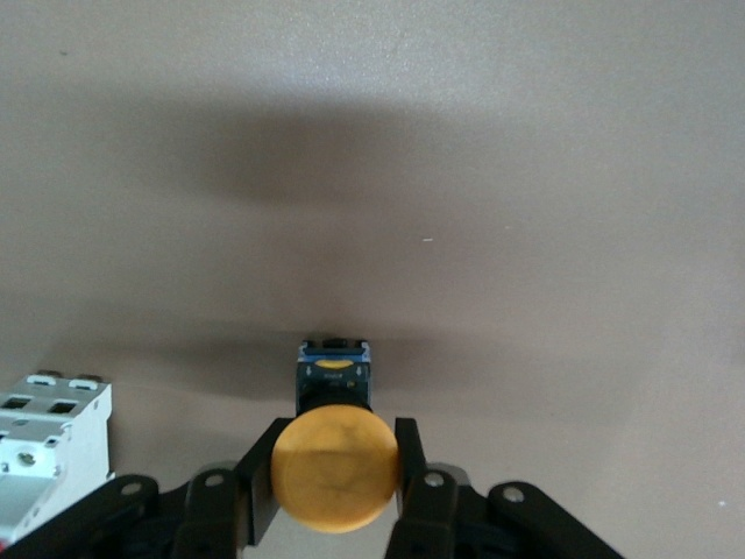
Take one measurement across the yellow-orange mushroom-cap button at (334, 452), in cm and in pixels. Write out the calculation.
True size ~ 3.6 cm
Edges: (334, 405), (334, 532)
Size in pixels = 532 - 405 = 127 px
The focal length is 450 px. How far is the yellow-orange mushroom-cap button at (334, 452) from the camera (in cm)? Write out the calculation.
Distance from the camera = focal length * true size / size in pixels = 450 * 3.6 / 127 = 12.8 cm
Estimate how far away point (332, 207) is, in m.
0.179
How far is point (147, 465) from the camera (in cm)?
21.9
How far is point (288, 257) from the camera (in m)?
0.185
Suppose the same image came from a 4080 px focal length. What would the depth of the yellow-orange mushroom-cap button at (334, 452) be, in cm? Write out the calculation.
Distance from the camera = focal length * true size / size in pixels = 4080 * 3.6 / 127 = 115.7 cm
